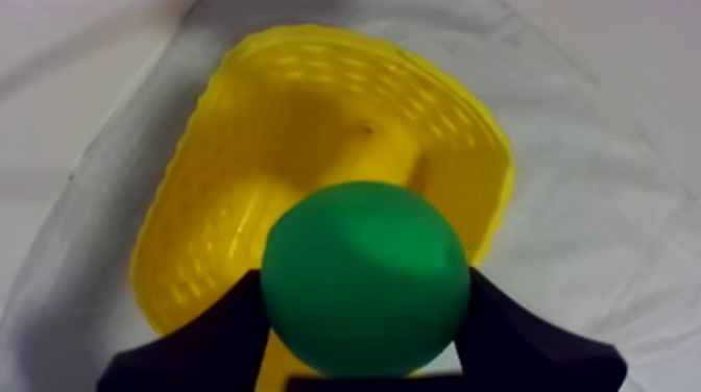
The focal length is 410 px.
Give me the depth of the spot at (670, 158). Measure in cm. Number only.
34.0
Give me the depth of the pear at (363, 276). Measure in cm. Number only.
10.6
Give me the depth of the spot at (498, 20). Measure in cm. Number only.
35.3
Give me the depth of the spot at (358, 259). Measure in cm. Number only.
10.8
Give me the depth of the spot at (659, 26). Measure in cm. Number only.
34.0
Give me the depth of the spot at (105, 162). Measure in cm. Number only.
34.0
